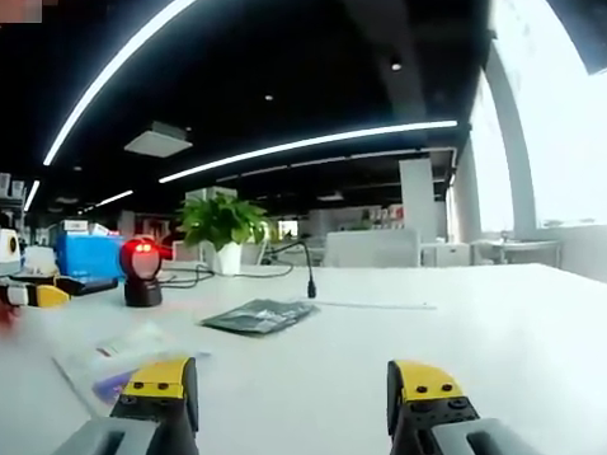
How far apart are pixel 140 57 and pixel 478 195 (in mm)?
4951

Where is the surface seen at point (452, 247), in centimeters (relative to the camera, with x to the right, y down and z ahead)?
(159.7, 20.5, 256.7)

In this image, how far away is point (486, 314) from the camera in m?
0.329

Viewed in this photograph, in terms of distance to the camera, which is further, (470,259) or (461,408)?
(470,259)

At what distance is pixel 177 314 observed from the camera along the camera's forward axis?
0.418m

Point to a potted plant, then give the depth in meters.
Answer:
(224, 231), 0.942 meters

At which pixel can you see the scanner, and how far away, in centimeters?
[142, 264], 45.7 centimeters

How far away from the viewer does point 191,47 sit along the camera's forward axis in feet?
6.945

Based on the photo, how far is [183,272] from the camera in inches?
38.66

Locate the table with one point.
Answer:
(542, 352)

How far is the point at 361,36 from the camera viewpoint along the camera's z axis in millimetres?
2125

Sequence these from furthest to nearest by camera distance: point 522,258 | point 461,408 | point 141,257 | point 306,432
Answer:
point 522,258, point 141,257, point 306,432, point 461,408

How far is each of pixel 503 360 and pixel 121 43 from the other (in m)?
3.176

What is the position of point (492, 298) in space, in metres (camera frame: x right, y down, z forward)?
(0.365, 0.135, 0.415)

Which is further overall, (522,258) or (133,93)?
(133,93)

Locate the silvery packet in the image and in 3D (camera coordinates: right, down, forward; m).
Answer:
(259,317), at (-0.067, 0.138, 0.395)

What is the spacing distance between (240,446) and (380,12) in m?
2.761

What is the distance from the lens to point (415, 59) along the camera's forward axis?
2362 mm

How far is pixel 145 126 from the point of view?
338.3cm

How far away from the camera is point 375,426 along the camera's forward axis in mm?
137

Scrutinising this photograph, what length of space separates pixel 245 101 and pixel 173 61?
1174 mm
